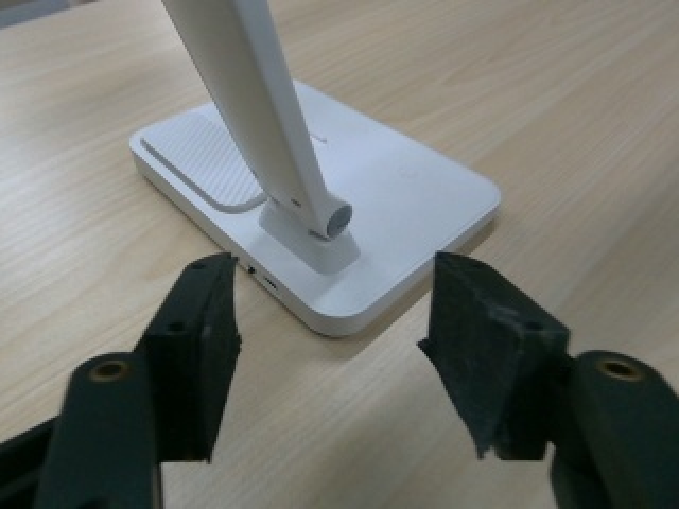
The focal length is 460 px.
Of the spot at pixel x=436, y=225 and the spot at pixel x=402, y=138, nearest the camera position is the spot at pixel x=436, y=225.
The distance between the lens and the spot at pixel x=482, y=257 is two hundred twenty-one millimetres.
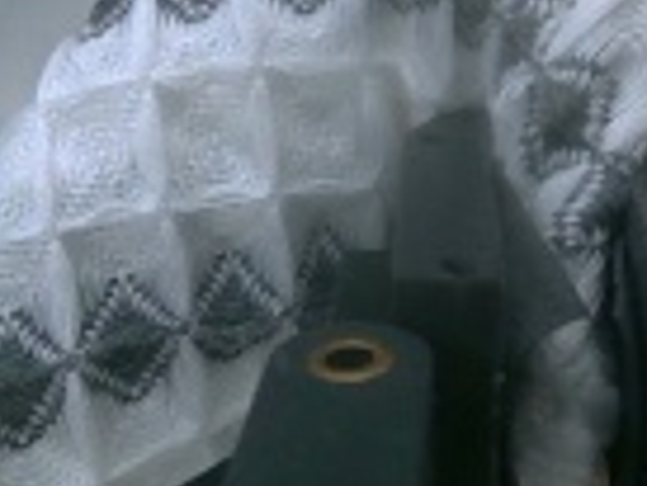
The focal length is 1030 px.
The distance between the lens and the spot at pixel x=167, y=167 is ninety-seven millimetres.
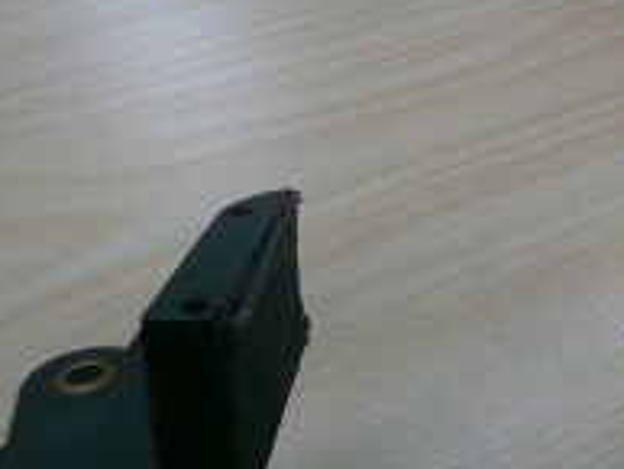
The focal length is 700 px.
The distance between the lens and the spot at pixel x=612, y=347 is one hundred thirty-five millimetres.
